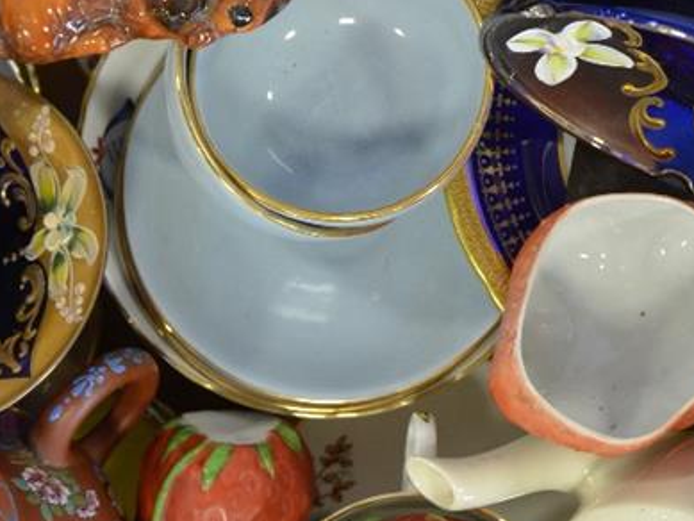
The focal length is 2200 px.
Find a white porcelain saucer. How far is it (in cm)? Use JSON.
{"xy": [293, 291], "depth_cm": 84.9}
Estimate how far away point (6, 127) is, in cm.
80.3
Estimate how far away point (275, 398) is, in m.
0.844
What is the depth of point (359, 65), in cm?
82.7
